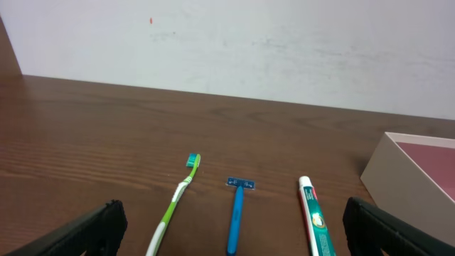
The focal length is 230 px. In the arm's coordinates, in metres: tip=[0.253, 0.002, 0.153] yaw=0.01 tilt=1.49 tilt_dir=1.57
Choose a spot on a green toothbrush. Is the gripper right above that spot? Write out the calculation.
Green toothbrush: pixel (193, 162)
Going straight down, the gripper lands: below the picture
Offset right in the picture ≈ -0.037 m
Offset up in the picture ≈ 0.218 m
Picture right, in the arm's axes = (cos(yaw), sin(yaw)) = (cos(0.01), sin(0.01)) = (1.000, 0.010)
Picture up, in the arm's axes = (-sin(yaw), cos(yaw)) = (-0.010, 1.000)
Move = offset right · picture right + offset up · picture up = -0.037 · (1.000, 0.010) + 0.218 · (-0.010, 1.000) = (-0.039, 0.218) m
New position = tip + move = (0.253, 0.002) + (-0.039, 0.218) = (0.214, 0.220) m
Length of the move = √((-0.039)² + 0.218²) = 0.221 m
Lined up (within 0.02 m)? 0.221 ≥ 0.02, so no
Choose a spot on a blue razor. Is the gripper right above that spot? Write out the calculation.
Blue razor: pixel (240, 183)
Going straight down, the gripper lands: below the picture
Offset right in the picture ≈ 0.035 m
Offset up in the picture ≈ 0.181 m
Picture right, in the arm's axes = (cos(yaw), sin(yaw)) = (cos(0.01), sin(0.01)) = (1.000, 0.010)
Picture up, in the arm's axes = (-sin(yaw), cos(yaw)) = (-0.010, 1.000)
Move = offset right · picture right + offset up · picture up = 0.035 · (1.000, 0.010) + 0.181 · (-0.010, 1.000) = (0.033, 0.181) m
New position = tip + move = (0.253, 0.002) + (0.033, 0.181) = (0.286, 0.183) m
Length of the move = √(0.033² + 0.181²) = 0.184 m
Lined up (within 0.02 m)? 0.184 ≥ 0.02, so no
